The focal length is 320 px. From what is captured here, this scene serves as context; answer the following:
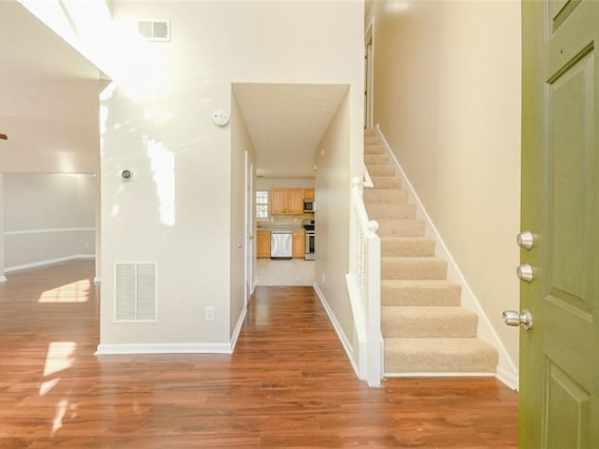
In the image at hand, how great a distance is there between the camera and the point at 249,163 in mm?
4348

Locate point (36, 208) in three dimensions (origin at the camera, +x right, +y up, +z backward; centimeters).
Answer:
(-646, 40, -765)

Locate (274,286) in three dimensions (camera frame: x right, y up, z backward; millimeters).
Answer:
(-431, -1055, -5462)

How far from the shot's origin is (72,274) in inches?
259

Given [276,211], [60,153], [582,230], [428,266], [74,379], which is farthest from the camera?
[276,211]

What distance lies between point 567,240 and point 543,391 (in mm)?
430

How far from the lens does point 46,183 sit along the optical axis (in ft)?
26.2

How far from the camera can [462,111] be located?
9.53ft

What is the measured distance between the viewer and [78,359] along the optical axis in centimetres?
265

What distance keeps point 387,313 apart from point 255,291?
9.12 ft

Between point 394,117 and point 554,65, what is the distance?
3.97 metres

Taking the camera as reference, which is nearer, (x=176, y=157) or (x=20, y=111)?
(x=176, y=157)

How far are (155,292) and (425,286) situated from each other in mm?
2398

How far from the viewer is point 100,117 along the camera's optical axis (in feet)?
8.92

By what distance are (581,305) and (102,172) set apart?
3124mm

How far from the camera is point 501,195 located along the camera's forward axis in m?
2.41

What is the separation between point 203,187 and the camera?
110 inches

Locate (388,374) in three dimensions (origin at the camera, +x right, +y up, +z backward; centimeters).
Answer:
(66, -113, -242)

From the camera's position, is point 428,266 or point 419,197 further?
point 419,197

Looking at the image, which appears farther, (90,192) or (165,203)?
(90,192)

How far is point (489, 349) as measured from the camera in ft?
8.05

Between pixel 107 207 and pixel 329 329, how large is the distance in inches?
96.8

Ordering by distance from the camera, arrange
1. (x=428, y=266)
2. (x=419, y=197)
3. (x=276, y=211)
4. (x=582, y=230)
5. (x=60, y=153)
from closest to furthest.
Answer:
1. (x=582, y=230)
2. (x=428, y=266)
3. (x=419, y=197)
4. (x=60, y=153)
5. (x=276, y=211)
